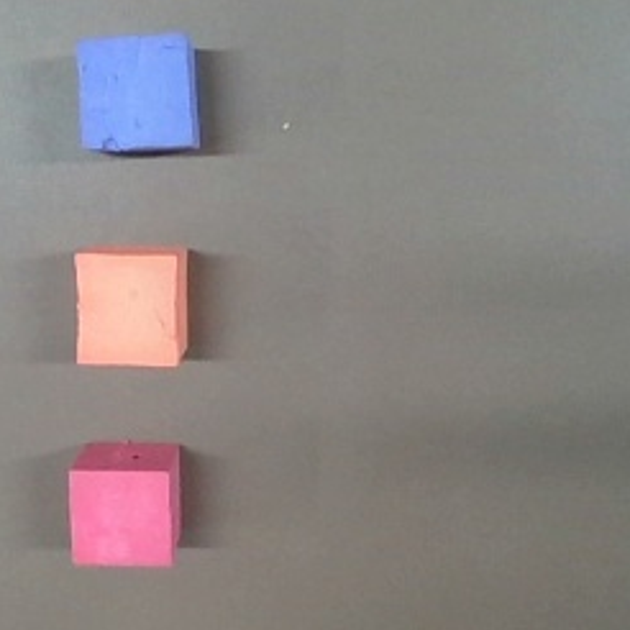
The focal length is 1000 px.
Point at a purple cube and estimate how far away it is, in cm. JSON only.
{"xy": [139, 93], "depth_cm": 53.5}
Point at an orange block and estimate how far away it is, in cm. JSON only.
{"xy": [134, 306], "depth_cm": 55.5}
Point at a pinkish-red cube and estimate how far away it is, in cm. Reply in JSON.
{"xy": [124, 505], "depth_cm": 58.1}
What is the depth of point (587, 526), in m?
0.623
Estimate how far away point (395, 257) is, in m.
0.599
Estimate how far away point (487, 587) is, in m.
0.636
